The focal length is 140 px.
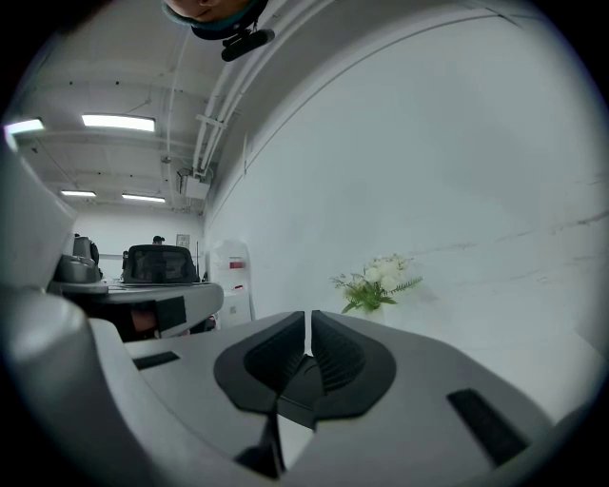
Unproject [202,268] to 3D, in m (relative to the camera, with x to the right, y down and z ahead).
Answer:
(-3.334, 0.821, 3.946)

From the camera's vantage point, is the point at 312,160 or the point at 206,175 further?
the point at 206,175

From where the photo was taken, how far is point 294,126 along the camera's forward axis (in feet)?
2.693

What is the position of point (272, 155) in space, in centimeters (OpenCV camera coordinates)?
(-26.8, -67.5, 99.8)

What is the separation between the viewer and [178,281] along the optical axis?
47.9 cm

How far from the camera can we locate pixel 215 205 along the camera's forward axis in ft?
8.443

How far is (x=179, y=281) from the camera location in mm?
484

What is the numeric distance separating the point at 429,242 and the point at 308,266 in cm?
48.5

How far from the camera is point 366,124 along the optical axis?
1.513 feet

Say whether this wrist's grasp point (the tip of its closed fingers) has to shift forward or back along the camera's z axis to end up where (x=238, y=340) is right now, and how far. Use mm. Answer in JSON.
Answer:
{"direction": "back", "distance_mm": 43}

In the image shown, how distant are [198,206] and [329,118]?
4.874m

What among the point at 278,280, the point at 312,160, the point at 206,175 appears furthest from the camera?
the point at 206,175

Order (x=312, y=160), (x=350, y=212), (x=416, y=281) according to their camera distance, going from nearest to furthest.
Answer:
1. (x=416, y=281)
2. (x=350, y=212)
3. (x=312, y=160)

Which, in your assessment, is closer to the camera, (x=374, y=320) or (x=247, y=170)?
(x=374, y=320)

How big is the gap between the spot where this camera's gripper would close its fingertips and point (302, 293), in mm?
614

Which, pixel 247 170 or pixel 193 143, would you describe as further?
pixel 193 143

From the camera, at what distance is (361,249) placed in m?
0.484

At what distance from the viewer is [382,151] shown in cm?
42.7

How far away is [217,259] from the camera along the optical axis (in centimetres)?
107.0

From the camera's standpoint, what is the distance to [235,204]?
156.5cm

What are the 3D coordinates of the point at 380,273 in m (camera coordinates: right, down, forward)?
(0.161, 0.068, 0.296)

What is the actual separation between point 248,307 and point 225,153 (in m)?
2.717

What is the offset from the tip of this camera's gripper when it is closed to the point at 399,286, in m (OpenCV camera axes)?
(0.212, 0.045, 0.176)

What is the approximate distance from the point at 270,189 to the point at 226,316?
3.375 feet

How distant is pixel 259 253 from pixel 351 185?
0.801 metres

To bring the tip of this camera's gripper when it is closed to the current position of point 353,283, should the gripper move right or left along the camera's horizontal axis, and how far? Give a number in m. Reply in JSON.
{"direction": "right", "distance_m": 0.113}

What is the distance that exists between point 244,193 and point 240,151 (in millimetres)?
801
